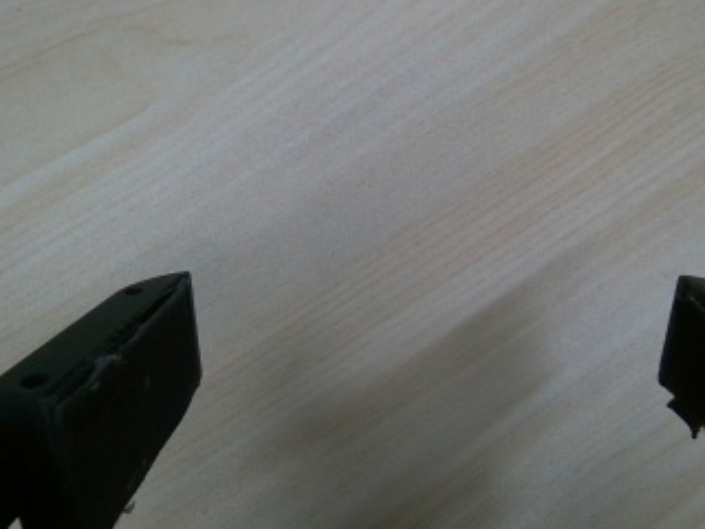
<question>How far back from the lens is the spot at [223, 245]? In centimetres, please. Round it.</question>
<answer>14 cm.</answer>
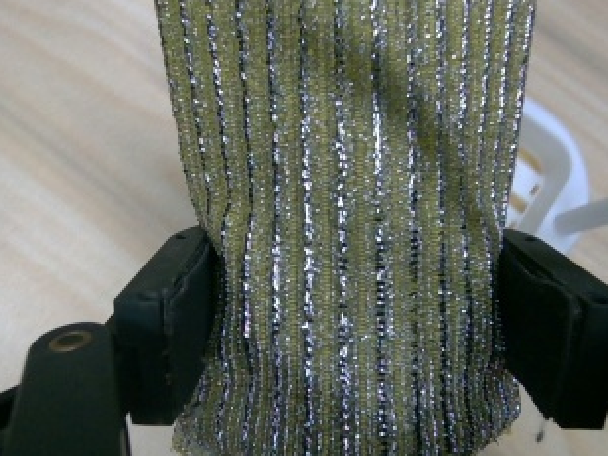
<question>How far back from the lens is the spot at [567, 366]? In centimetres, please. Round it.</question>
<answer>7 cm.</answer>
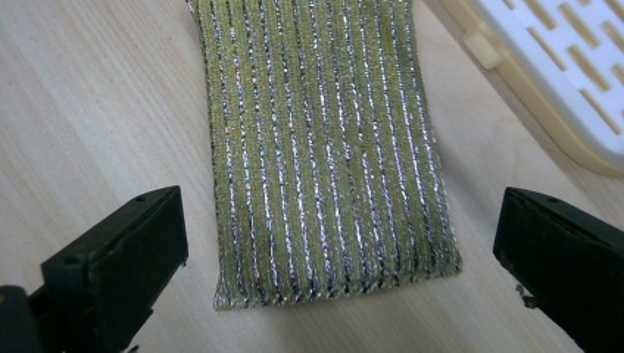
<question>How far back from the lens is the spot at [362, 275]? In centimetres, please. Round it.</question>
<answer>13 cm.</answer>
